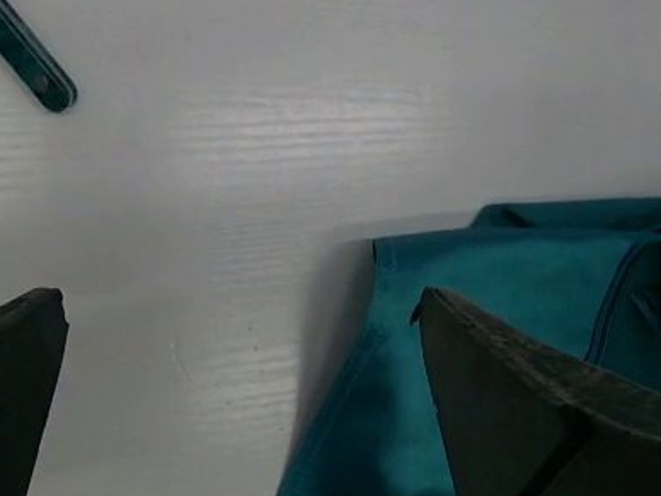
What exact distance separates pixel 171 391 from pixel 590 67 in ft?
0.783

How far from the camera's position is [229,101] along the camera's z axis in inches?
9.83

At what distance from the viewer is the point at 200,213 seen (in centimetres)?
24.8

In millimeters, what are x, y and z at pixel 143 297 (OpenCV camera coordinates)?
(-69, 18, 241)

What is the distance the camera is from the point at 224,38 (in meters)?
0.247

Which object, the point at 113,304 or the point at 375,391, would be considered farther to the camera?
the point at 375,391

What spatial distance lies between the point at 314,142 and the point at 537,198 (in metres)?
0.112

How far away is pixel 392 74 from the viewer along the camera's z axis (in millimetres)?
278

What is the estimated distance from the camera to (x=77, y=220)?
9.03 inches

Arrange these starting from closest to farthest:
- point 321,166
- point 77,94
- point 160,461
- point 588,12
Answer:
point 77,94
point 160,461
point 321,166
point 588,12

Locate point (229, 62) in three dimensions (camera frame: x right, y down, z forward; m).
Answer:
(-0.039, -0.070, 0.249)

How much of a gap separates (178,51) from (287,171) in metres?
0.061

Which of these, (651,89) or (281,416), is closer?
(281,416)

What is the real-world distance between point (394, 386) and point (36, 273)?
0.146 m

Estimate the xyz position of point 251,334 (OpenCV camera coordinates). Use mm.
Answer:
(-31, 34, 259)

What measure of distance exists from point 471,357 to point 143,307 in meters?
0.155

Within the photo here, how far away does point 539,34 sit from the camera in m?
0.306

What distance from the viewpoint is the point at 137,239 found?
9.39 inches

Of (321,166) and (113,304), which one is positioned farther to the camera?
(321,166)

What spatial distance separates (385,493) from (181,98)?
0.181m

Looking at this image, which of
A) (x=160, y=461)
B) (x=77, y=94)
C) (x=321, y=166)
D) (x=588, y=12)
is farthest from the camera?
(x=588, y=12)

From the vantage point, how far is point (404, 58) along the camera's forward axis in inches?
11.00

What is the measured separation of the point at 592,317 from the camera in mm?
313
